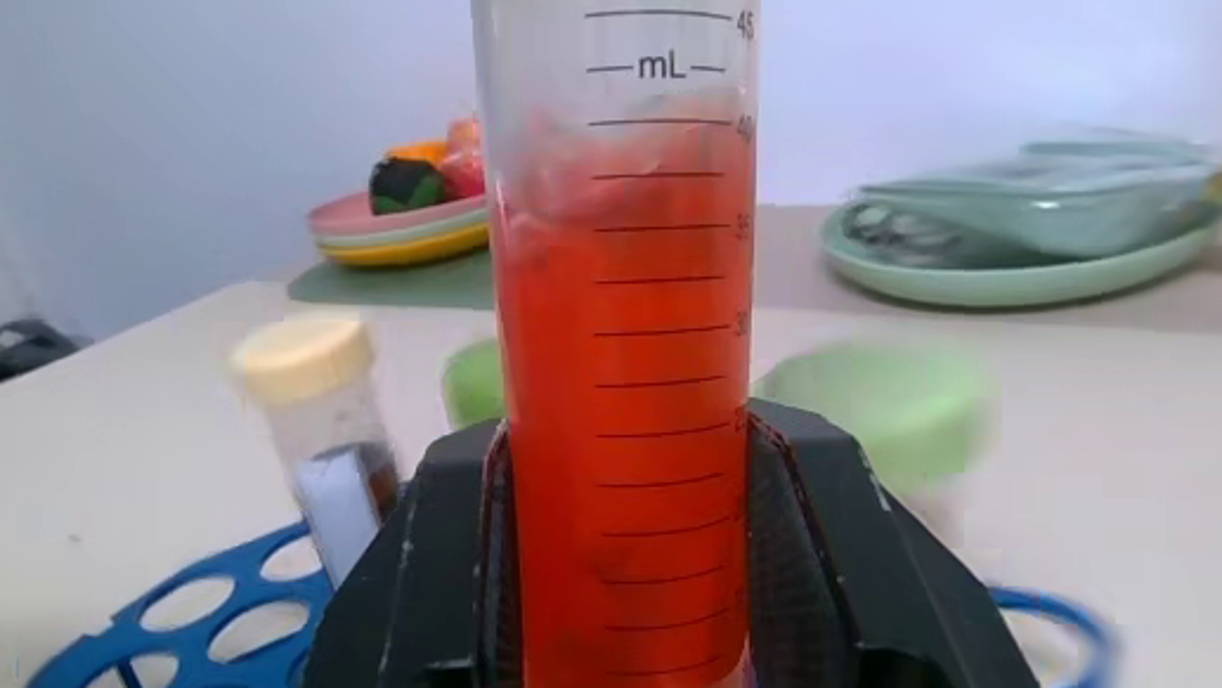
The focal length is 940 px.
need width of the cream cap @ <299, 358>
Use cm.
~3.2 centimeters.
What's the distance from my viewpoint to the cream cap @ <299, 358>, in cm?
~21.9 centimeters.
